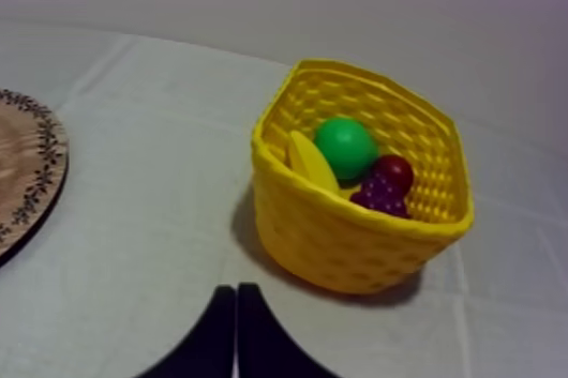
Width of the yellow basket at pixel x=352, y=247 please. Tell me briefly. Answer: It measures about 16.2 cm.
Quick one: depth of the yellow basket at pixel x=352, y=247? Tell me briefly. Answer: Somewhere near 28.1 cm.
